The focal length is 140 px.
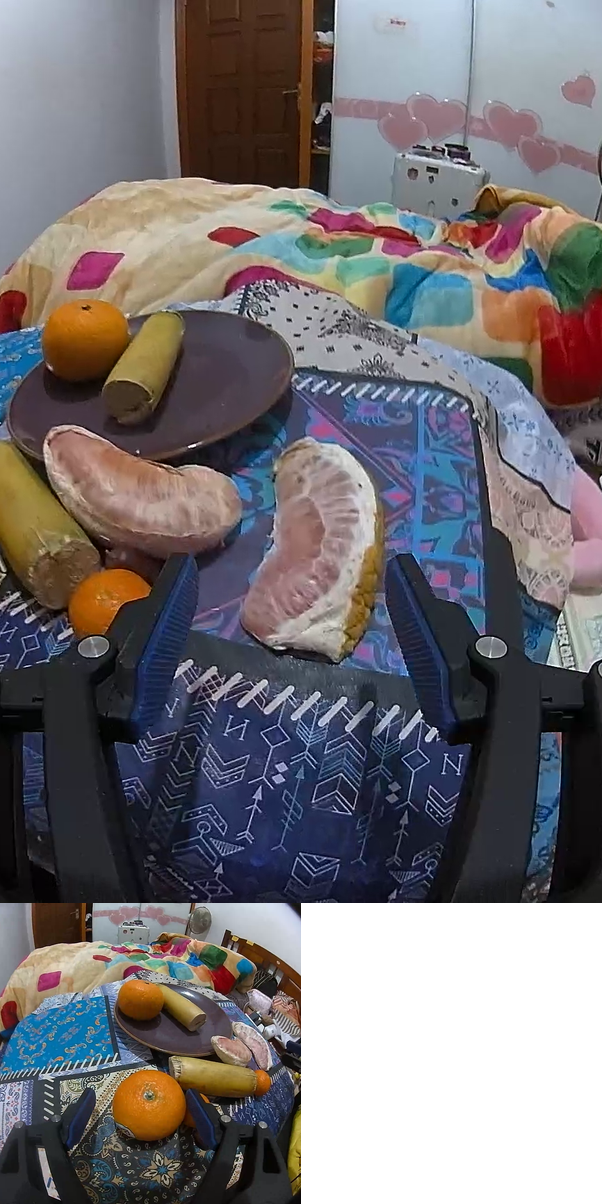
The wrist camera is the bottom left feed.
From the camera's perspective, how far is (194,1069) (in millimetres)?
138

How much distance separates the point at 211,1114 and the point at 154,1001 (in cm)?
15.3

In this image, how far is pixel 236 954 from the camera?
482 mm

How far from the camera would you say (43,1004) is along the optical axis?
0.31 m

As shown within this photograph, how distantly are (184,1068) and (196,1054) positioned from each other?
31 millimetres

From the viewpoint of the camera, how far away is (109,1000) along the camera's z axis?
245 millimetres

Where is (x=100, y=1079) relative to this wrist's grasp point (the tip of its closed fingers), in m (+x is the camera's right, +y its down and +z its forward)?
(-0.047, -0.005, 0.021)

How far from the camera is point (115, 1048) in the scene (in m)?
0.18

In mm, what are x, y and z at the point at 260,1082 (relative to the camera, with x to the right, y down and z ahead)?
(148, 38, 144)

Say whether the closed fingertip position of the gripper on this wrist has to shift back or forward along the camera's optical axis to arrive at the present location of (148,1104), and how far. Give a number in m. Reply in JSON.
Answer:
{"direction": "back", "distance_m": 0.033}

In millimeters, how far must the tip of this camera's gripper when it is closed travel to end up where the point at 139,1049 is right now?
66

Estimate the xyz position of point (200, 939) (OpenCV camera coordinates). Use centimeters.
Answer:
(72.6, -157.5, 141.2)

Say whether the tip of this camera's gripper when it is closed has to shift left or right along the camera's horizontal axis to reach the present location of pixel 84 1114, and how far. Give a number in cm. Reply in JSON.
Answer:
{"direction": "left", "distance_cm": 3.5}

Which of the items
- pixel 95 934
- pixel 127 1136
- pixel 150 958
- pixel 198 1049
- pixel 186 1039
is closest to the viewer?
pixel 127 1136

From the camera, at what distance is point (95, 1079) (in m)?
0.15

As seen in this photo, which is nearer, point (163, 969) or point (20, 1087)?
point (20, 1087)

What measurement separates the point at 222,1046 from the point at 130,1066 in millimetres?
112

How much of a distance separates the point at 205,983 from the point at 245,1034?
0.39 metres

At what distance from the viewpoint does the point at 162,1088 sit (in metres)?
0.11

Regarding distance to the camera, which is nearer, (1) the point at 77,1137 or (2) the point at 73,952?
(1) the point at 77,1137

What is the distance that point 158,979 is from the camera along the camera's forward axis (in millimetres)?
398

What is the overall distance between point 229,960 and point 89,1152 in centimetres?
79.9

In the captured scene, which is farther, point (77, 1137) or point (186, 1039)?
point (186, 1039)

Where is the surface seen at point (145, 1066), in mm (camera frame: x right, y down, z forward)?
(-6, 16, 169)

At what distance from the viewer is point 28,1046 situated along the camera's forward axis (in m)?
0.16

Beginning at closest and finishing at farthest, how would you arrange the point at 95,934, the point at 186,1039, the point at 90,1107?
1. the point at 90,1107
2. the point at 186,1039
3. the point at 95,934

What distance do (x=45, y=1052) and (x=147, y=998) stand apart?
0.529 feet
